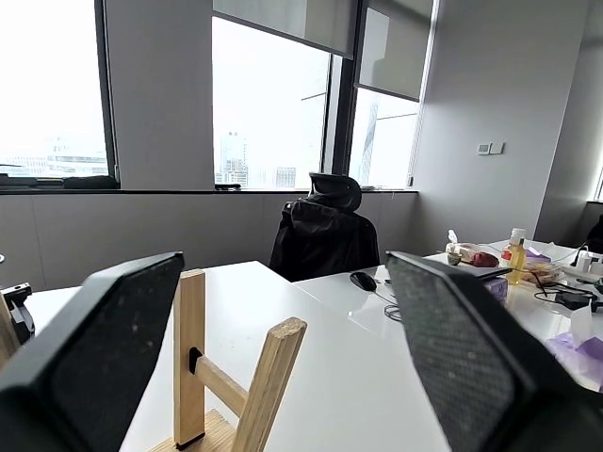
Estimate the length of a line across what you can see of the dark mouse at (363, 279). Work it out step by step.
Actual size ≈ 9.0 cm
Endpoints: (352, 273), (375, 287)
Size in pixels = √((375 - 352)² + (287 - 273)²) = 27 px
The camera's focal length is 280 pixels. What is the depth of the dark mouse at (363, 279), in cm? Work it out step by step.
Depth = focal length · actual size / size in pixels = 280 · 9.0 / 27 = 93.3 cm
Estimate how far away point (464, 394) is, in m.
0.063
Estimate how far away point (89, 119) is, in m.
1.362
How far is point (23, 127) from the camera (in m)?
1.248
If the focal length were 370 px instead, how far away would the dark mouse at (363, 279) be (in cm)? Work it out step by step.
Depth = focal length · actual size / size in pixels = 370 · 9.0 / 27 = 123.3 cm
